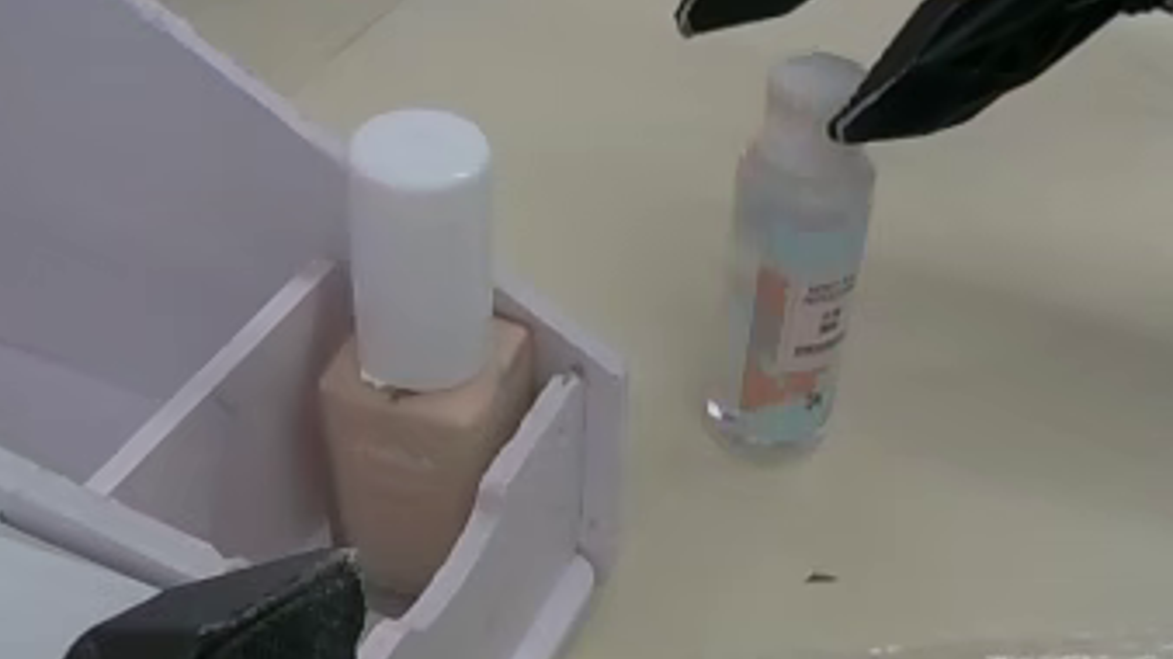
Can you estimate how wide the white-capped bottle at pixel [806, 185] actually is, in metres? 0.03 metres.
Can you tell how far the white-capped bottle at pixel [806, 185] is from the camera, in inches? 12 inches.
